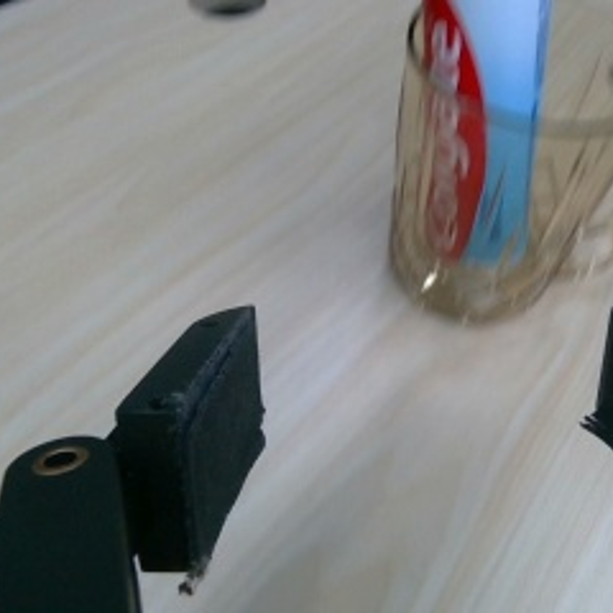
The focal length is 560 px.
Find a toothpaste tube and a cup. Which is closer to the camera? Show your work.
Toothpaste tube: at (486, 34), depth ≈ 16.3 cm
Cup: at (606, 182), depth ≈ 18.3 cm
Comparison: 16.3 < 18.3
Closer: toothpaste tube
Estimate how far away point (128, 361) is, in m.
0.207
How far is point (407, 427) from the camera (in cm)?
20.1
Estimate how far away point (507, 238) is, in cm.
19.4
